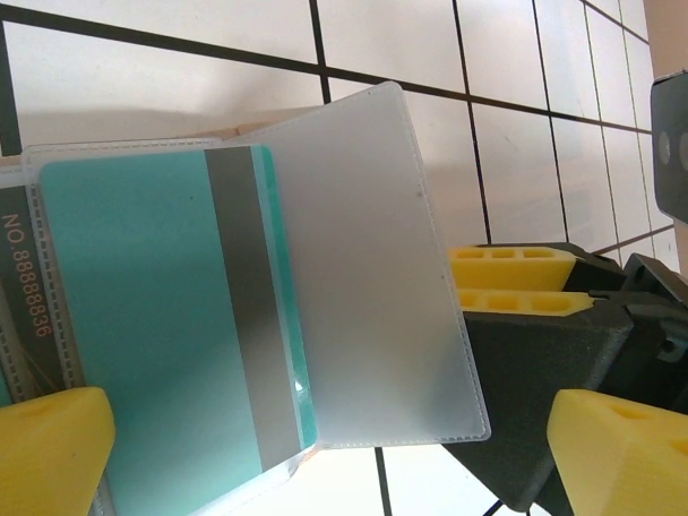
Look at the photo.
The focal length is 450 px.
[INFO] the teal credit card at (x=146, y=314) L/R: left
[INFO] the teal credit card at (x=146, y=314) distance from viewpoint (centimeters): 9
[INFO] TCP vertical move in camera frame for the teal credit card at (x=146, y=314): up
